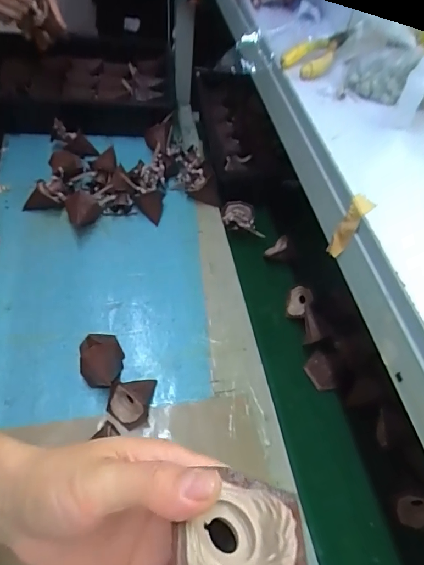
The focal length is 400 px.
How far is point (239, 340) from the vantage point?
67.2 cm

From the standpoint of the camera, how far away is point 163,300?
703 mm

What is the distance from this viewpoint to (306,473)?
0.584m

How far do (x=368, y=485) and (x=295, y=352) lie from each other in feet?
0.698

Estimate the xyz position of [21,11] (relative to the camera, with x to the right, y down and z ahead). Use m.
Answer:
(-0.334, -0.474, 0.707)

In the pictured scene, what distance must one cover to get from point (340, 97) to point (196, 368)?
16.52 inches

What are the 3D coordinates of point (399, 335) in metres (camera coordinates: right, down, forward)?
(0.137, 0.039, 0.295)

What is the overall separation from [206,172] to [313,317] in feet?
1.239

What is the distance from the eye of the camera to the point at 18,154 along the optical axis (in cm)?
88.7

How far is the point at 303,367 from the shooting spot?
65.4 centimetres

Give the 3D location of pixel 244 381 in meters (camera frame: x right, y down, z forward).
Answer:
(0.051, 0.154, 0.626)

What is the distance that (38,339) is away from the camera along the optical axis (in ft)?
2.092

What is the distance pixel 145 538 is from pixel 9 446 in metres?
0.091

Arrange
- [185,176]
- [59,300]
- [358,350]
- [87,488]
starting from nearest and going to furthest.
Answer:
[87,488]
[358,350]
[59,300]
[185,176]

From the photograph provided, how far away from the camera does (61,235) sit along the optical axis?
2.584 ft

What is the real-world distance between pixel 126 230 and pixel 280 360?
0.384 metres

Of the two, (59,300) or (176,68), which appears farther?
(176,68)

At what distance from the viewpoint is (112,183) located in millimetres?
803

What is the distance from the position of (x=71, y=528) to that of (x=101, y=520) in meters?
0.013

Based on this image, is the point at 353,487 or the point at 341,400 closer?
the point at 353,487

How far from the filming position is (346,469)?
574 mm

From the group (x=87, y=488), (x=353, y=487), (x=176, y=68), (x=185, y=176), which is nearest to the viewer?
(x=87, y=488)
